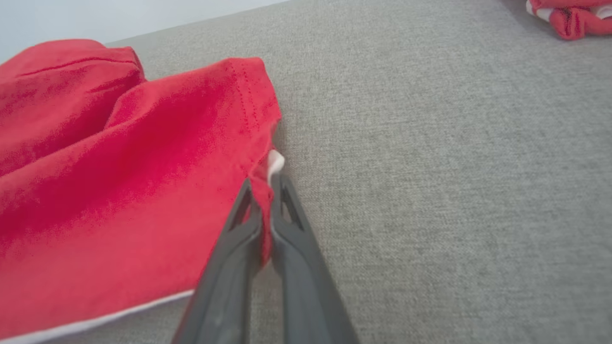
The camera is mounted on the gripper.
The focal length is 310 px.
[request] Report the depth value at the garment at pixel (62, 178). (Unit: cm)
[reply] Somewhere near 12.6 cm.
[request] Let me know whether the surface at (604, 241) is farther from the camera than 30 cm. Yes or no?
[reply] No
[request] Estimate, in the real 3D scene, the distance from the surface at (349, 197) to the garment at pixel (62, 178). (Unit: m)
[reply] The distance is about 0.126 m.
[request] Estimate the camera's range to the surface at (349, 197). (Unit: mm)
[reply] About 133 mm from the camera.
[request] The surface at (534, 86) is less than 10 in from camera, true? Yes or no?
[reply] Yes
